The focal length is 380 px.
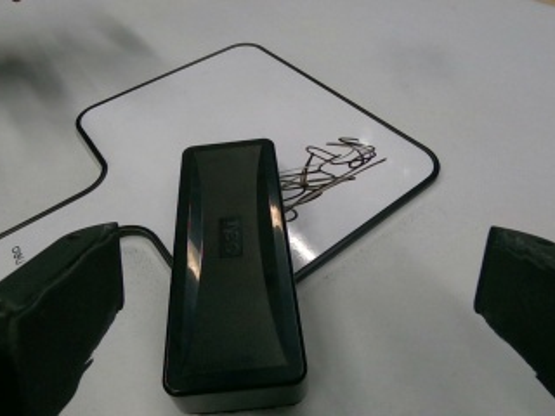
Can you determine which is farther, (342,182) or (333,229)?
(342,182)

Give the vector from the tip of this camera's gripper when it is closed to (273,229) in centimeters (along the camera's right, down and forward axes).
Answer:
(-0.5, 0.3, 5.0)

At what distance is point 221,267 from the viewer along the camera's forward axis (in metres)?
0.152

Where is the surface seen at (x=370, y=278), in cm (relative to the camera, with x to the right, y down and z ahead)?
(4.4, 3.4, 18.2)

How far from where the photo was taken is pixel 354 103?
0.270 metres

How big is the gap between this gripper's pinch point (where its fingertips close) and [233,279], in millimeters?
47

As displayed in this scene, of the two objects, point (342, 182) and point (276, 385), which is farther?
point (342, 182)

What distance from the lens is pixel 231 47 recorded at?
1.058 feet

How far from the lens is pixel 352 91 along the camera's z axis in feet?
0.917

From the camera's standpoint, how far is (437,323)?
0.167 metres

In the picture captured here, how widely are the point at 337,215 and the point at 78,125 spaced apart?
19.4cm

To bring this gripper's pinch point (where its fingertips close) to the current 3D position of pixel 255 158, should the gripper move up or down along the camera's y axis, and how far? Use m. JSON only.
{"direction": "up", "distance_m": 0.032}

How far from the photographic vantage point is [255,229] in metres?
0.163

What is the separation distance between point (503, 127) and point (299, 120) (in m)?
0.131

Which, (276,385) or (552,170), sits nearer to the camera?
(276,385)

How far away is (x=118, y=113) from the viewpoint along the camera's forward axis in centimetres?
27.0

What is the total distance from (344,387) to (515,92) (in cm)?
23.9

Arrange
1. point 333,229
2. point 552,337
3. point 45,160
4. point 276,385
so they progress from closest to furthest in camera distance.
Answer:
1. point 552,337
2. point 276,385
3. point 333,229
4. point 45,160

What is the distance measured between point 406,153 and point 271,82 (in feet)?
0.383

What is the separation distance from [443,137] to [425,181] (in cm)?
4.6

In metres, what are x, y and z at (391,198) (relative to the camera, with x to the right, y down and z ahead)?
(0.062, -0.005, 0.209)

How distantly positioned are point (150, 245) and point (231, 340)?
87 millimetres

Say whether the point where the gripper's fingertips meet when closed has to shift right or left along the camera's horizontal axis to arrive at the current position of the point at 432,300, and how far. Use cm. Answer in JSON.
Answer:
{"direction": "right", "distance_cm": 6.7}

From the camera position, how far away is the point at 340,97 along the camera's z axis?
269 mm

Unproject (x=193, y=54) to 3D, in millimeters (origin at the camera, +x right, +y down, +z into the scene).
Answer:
(-73, -133, 323)

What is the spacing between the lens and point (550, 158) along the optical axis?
229 mm

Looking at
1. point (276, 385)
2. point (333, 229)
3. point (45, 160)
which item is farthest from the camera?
point (45, 160)
